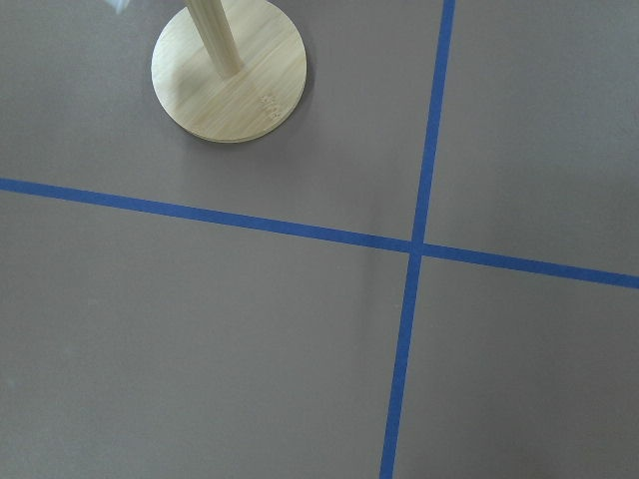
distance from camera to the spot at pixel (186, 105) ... 37.7 centimeters
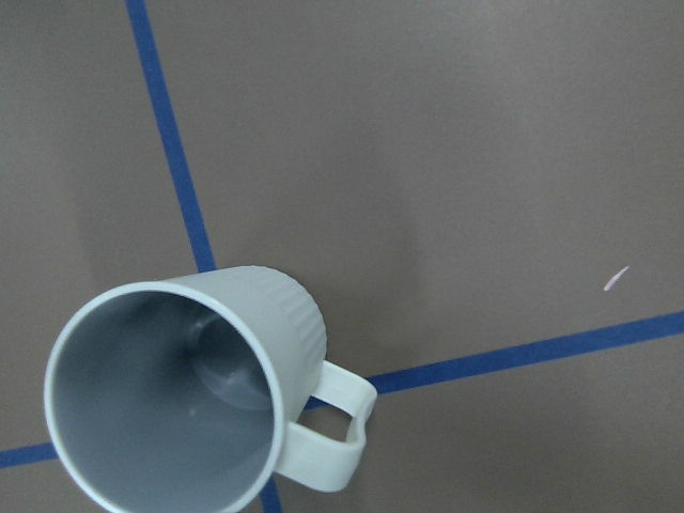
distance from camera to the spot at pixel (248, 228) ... 25.1 centimeters
